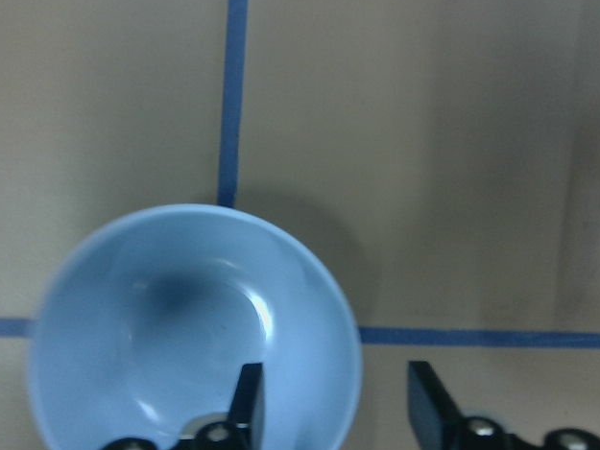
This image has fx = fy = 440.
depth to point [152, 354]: 23.6cm.
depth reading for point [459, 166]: 26.1cm.
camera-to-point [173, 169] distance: 24.1cm.
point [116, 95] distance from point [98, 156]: 3.4cm.
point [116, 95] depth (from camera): 23.5cm.
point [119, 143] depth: 23.7cm.
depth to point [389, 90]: 25.3cm.
